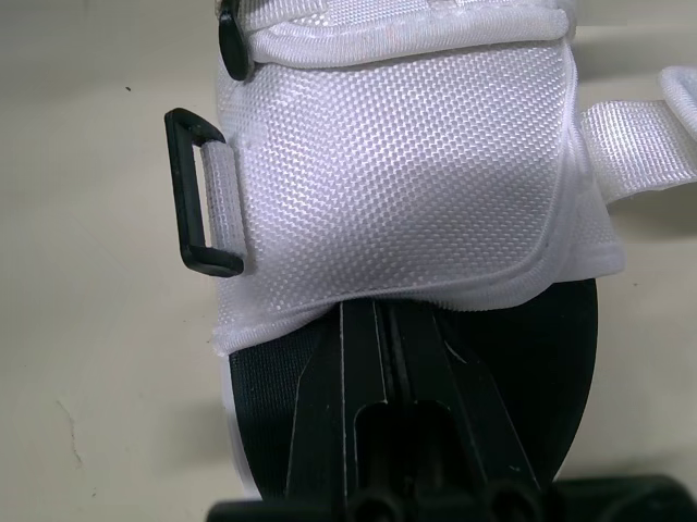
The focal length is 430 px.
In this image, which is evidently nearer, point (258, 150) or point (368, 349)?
point (368, 349)

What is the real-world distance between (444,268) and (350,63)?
0.160 feet

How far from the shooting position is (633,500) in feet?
0.148

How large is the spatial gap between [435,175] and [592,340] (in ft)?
0.184

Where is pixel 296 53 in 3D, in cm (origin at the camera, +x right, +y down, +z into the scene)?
(-1.2, -4.6, 9.2)

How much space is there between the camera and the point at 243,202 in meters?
0.095

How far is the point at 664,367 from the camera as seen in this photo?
106 mm

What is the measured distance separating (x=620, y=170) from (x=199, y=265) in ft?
0.328

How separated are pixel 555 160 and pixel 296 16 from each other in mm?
66

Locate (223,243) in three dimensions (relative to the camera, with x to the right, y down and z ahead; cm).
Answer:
(-2.7, -0.4, 8.8)

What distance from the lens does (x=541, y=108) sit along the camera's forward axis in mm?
95

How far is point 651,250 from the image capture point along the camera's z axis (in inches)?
4.64

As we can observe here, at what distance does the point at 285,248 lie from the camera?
89mm

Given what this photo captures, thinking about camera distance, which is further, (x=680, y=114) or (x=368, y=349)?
(x=680, y=114)

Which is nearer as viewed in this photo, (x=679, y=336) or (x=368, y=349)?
(x=368, y=349)

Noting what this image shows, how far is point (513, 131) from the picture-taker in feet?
0.298

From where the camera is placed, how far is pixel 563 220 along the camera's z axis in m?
0.090

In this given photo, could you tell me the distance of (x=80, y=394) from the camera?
0.101 meters

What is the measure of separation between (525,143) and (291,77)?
54 millimetres

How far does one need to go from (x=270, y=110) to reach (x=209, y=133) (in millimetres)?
16

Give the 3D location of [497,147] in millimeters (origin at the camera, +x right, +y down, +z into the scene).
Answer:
(31, -25, 89)
